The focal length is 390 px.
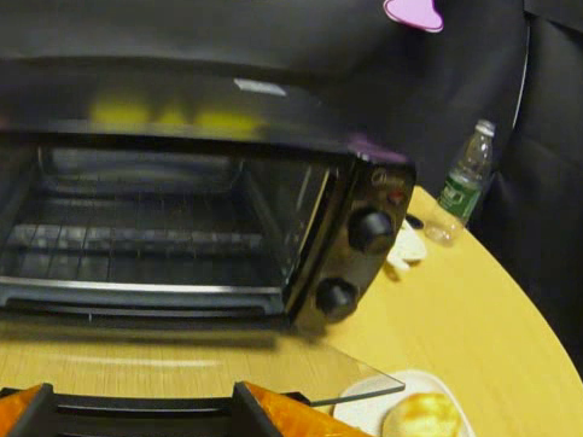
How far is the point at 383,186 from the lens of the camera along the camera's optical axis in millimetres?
239

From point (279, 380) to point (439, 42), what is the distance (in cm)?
77.2

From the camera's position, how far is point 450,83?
2.457ft

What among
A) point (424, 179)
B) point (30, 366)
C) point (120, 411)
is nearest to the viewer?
point (120, 411)

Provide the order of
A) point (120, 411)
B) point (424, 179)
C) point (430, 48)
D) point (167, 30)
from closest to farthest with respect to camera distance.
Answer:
point (120, 411), point (167, 30), point (430, 48), point (424, 179)

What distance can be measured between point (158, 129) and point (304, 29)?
1.767ft

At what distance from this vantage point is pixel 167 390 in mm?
233

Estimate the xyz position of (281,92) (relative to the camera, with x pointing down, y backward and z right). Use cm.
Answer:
(-13.0, -33.9, -0.2)

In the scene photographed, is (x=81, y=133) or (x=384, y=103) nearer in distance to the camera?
(x=81, y=133)

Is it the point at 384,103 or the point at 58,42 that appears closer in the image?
the point at 58,42

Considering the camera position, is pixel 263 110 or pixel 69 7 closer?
pixel 263 110

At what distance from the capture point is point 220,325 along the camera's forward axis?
0.27 metres

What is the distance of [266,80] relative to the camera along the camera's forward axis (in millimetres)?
620

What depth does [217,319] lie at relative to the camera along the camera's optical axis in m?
0.27

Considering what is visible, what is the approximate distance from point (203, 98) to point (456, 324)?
1.155 ft

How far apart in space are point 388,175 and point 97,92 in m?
0.21

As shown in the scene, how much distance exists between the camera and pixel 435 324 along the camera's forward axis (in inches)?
14.71

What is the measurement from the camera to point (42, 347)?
225 millimetres

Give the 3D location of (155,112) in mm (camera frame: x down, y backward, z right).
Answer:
(-72, -210, -76)

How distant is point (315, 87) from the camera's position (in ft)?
2.16

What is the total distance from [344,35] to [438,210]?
38.2cm

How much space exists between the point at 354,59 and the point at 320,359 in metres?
0.59

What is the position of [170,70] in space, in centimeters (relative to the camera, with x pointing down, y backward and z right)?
(-27.0, -55.0, -17.3)
